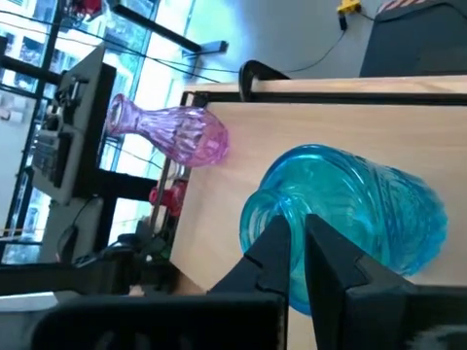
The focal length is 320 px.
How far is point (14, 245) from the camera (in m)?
2.69
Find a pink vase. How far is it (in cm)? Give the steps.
Location: (185, 131)
Opposite edges: (107, 122), (228, 142)
Span in the image = √((228 − 107)² + (142 − 122)²) = 123 px
Real span ≈ 11.2 cm
Distance = focal length × real span ÷ span in the image = 320 × 11.2 ÷ 123 = 29.1 cm
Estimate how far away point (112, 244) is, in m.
0.69
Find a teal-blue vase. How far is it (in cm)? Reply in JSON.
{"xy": [373, 200], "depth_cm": 11.9}
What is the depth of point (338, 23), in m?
1.55
